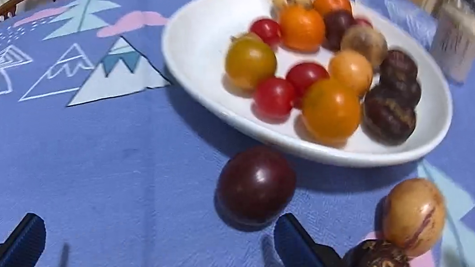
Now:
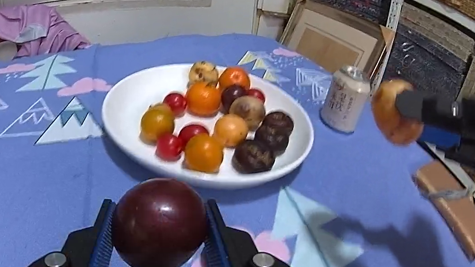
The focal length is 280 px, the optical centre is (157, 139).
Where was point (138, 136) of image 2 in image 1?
[221, 83]
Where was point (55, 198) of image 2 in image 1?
[98, 193]
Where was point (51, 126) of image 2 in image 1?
[89, 78]
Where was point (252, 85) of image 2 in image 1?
[355, 13]
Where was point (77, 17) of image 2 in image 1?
out of view
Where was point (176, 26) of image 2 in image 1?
out of view
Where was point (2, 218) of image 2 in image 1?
hidden
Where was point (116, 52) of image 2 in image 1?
out of view
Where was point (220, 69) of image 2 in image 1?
out of view
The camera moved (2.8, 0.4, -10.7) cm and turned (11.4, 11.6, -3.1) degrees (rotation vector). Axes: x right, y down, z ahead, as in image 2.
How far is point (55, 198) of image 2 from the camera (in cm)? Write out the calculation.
Same point in image 1: (98, 193)
Lens distortion: too large to triangulate
Depth by eye ≈ 25.2 cm
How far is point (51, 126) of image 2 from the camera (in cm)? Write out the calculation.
Same point in image 1: (89, 78)
Lens distortion: too large to triangulate
Depth by eye ≈ 34.8 cm
